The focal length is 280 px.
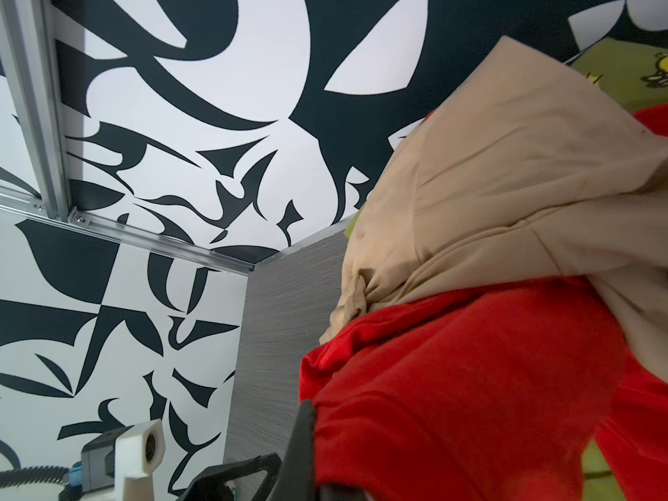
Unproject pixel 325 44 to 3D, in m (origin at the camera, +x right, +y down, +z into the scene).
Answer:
(-0.008, -0.176, 0.257)

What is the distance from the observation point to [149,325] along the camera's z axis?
2.012 ft

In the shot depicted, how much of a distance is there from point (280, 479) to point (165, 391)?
702 millimetres

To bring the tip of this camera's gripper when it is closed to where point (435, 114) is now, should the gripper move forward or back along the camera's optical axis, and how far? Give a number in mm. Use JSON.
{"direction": "forward", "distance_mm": 144}

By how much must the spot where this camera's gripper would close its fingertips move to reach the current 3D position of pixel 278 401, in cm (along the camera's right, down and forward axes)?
(-9.4, 20.1, 40.1)

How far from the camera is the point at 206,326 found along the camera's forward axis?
69.2 cm

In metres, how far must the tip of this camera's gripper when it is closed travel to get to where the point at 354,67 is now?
0.284

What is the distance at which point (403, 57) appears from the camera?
26.4 centimetres

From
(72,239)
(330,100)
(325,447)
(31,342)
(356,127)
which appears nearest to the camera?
(325,447)

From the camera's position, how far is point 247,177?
17.19 inches

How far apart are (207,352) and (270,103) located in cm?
59.1

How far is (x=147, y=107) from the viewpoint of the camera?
32.4cm

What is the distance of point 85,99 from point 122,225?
1.161ft

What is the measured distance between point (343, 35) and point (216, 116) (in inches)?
6.91

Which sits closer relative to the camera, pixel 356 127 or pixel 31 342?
pixel 356 127

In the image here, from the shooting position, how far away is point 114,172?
1.420 feet

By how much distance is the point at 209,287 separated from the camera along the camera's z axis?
0.718 metres

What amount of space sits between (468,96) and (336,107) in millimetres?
148

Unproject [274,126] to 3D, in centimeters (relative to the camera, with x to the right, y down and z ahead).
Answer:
(-7.4, -14.3, 34.5)

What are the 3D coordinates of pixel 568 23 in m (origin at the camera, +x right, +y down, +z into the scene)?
(0.182, -0.166, 0.230)

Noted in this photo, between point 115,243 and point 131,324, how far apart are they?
173 millimetres

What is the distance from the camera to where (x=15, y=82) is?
25.4 centimetres

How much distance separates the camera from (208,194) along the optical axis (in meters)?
0.482

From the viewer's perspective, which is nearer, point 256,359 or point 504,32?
point 504,32

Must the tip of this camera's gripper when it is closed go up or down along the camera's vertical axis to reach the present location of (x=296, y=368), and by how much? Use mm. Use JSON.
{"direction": "down", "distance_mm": 139}

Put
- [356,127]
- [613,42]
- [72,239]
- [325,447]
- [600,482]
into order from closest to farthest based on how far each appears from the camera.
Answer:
[325,447] → [600,482] → [613,42] → [356,127] → [72,239]
